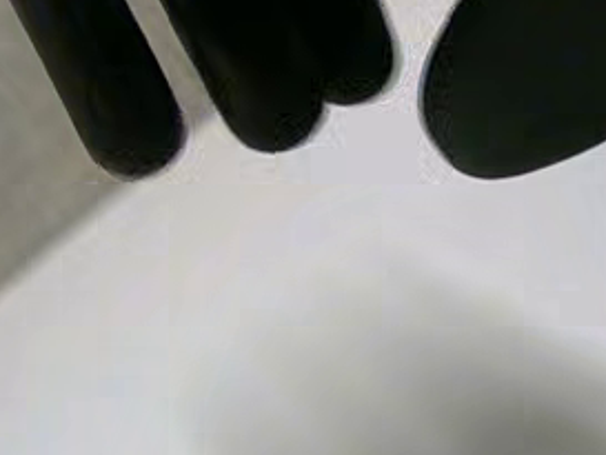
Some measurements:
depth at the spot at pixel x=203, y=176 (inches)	21.6
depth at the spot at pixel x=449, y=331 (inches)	14.4
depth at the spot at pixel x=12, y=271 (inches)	22.5
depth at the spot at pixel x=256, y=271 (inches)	17.8
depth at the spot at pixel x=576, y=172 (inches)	15.6
